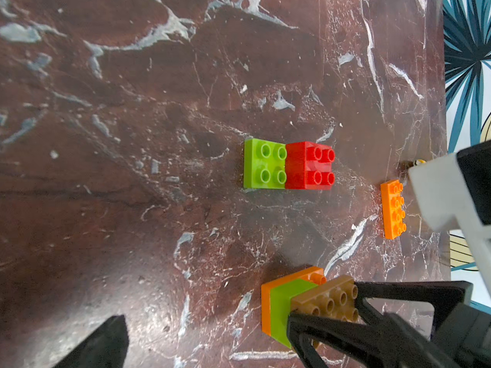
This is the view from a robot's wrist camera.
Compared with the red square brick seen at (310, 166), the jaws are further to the left in the image.
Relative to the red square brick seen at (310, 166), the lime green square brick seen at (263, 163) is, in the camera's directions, 3.4cm to the left, 0.1cm up and 0.4cm back.
